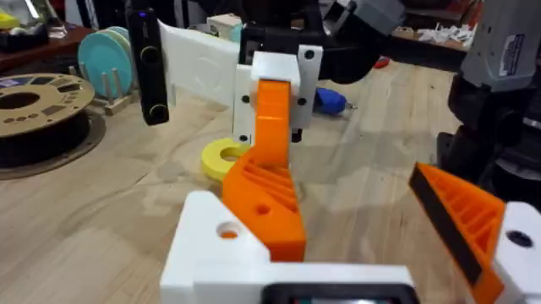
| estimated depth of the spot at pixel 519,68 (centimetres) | 33.9 |
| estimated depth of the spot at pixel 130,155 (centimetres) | 46.5 |
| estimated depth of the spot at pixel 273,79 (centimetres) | 20.2 |
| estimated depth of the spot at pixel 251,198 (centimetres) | 15.9 |
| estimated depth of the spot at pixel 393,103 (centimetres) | 66.4 |
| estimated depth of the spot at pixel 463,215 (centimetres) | 17.7 |
